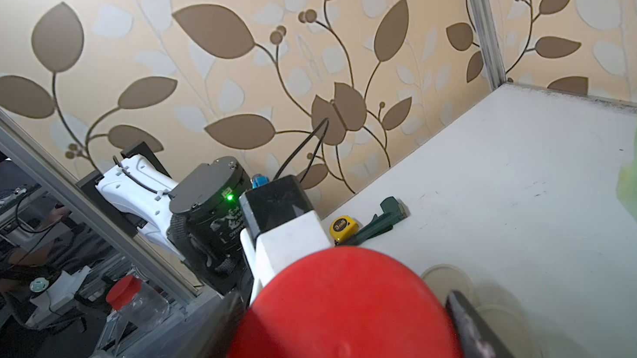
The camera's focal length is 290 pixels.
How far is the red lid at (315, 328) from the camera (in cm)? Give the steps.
True span: about 6.0 cm
Edge pixels: (238, 328), (453, 328)
Span in the image = 453 - 238 = 215 px
Distance = focal length * true span / span in the image = 290 * 6.0 / 215 = 8.1 cm
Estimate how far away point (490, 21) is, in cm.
79.8
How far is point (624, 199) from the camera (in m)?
0.23
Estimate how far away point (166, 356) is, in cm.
6.9
